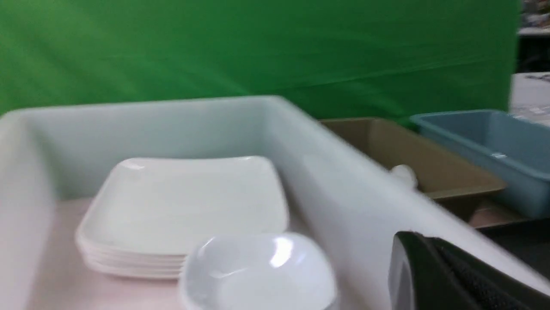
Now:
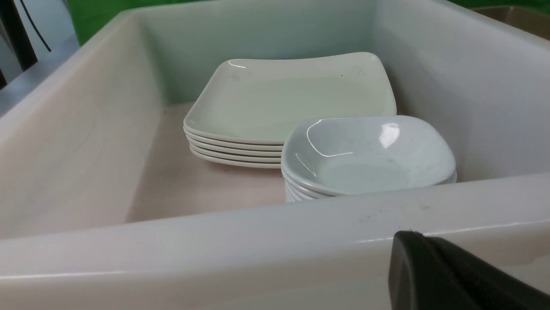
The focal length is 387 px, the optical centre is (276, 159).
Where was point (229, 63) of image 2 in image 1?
[127, 162]
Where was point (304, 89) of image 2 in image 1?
[203, 190]
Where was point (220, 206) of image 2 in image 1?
out of view
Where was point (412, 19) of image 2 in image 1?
[298, 133]
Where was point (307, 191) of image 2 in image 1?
out of view
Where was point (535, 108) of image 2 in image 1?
[391, 231]
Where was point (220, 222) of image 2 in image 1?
out of view
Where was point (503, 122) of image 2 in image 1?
[369, 238]
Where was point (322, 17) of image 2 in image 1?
[220, 121]
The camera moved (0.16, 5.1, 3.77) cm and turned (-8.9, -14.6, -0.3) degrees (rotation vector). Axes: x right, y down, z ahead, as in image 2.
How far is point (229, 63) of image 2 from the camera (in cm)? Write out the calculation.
In image 1: (127, 162)
Lens distortion: small
Corrected for the turn = (127, 162) rotated by (8.9, 14.6, 0.3) degrees = (232, 102)
Disparity in y = 102 - 63 = 39 px
Pixels from centre = 102 - 159 = -57 px
Depth = (focal length · move down - pixels from centre · move ahead) / disparity = (387 · 5.1 - (-57) · 3.77) / 39 = (1973.7 - (-214.89)) / 39 = 2188.59 / 39 = 56.1 cm
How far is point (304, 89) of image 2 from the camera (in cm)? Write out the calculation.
In image 1: (203, 190)
Lens distortion: small
Corrected for the turn = (203, 190) rotated by (8.9, 14.6, 0.3) degrees = (303, 129)
Disparity in y = 129 - 89 = 40 px
Pixels from centre = 129 - 159 = -30 px
Depth = (focal length · move down - pixels from centre · move ahead) / disparity = (387 · 5.1 - (-30) · 3.77) / 40 = (1973.7 - (-113.1)) / 40 = 2086.8 / 40 = 52.2 cm
